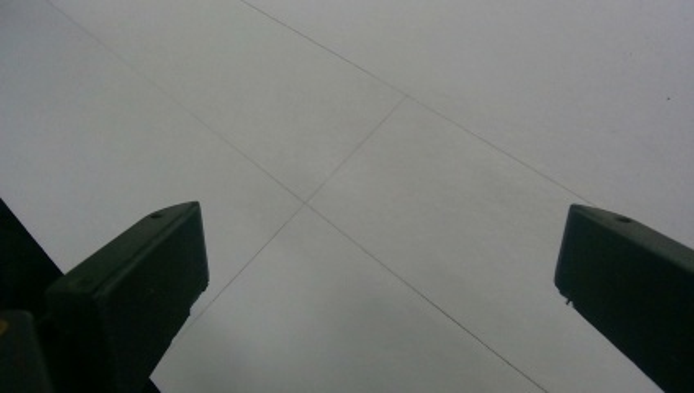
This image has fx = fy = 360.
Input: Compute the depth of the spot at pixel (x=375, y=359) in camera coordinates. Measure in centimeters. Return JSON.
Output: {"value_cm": 16.1}
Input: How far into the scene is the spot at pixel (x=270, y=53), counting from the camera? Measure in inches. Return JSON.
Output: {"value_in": 9.5}
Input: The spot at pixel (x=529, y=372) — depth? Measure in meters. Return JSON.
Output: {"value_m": 0.155}
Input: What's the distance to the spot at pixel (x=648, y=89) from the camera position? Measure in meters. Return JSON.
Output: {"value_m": 0.211}
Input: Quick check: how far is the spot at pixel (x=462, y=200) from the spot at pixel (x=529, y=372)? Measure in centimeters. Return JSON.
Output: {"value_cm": 8.5}
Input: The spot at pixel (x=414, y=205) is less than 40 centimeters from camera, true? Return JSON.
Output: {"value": true}
